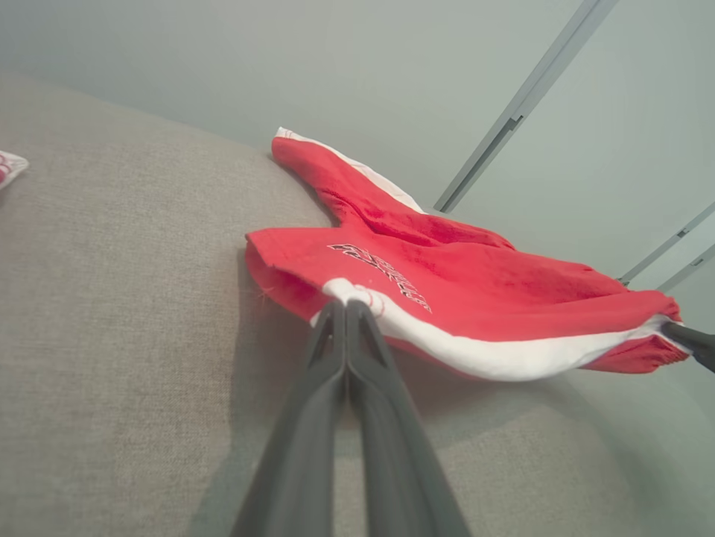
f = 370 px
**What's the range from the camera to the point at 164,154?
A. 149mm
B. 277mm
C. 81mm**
B

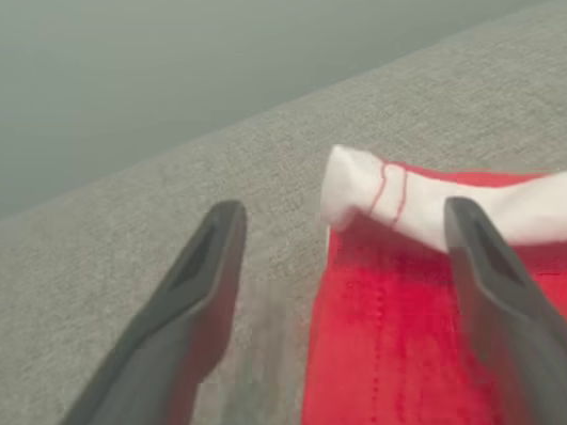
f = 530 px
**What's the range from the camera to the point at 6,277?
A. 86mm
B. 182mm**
B

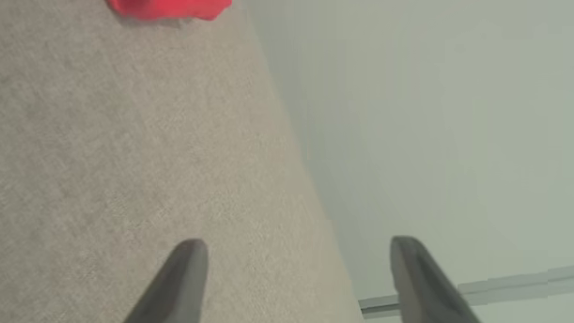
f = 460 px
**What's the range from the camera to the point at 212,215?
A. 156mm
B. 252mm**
B

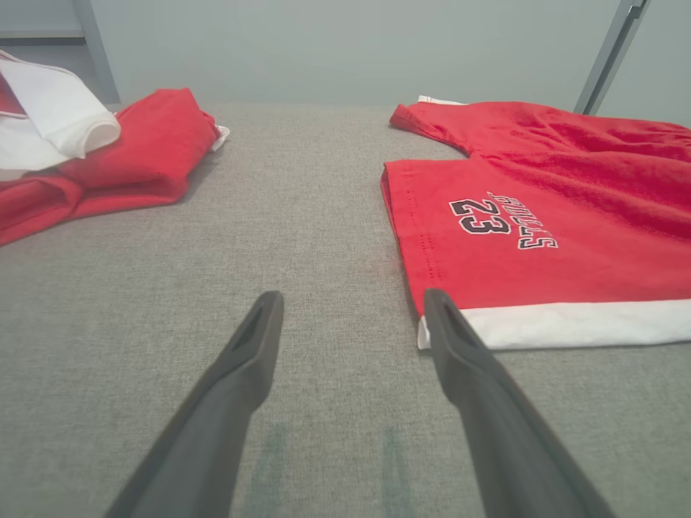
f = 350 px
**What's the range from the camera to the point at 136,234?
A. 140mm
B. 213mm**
B

